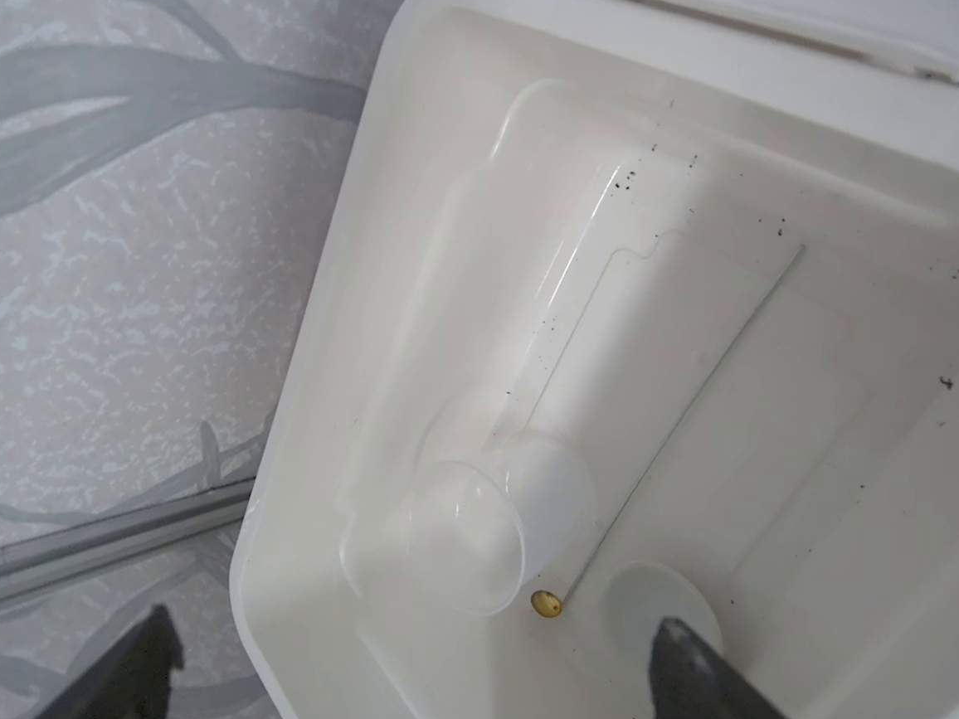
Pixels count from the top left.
**How far across, left or right, is the small white round dish @ (641, 588) from the jaws?**
0.13 metres to the right or so.

**The small white round dish @ (641, 588): still ahead of the fingertips after they advance 0.4 metres in the direction they face? (yes/no)**
no

**Advance the TCP 0.074 metres along its approach direction: would it remain short of the white bin @ (304, 391)? (yes/no)**
yes

**gripper axis vs the white bin @ (304, 391): inside 0.033 metres? (yes/no)**
no

